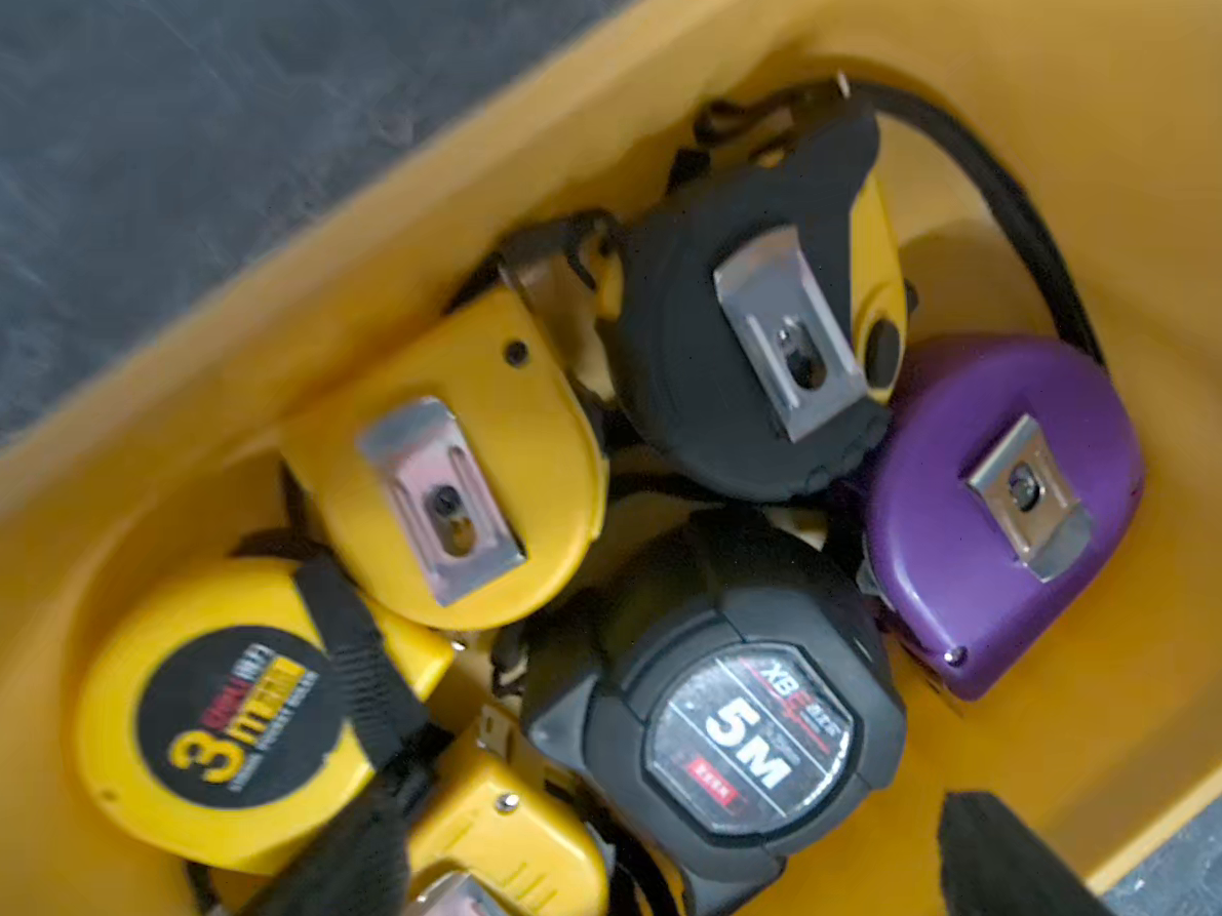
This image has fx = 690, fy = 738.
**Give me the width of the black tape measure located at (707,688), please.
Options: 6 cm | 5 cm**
6 cm

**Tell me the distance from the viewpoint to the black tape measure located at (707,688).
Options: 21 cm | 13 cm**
13 cm

